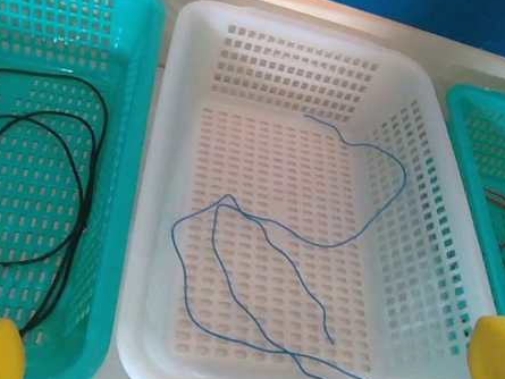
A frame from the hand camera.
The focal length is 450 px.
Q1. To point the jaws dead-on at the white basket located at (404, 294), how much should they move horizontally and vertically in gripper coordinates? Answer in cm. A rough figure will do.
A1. right: 14 / down: 19

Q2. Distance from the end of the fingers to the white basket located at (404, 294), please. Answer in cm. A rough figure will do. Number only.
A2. 33

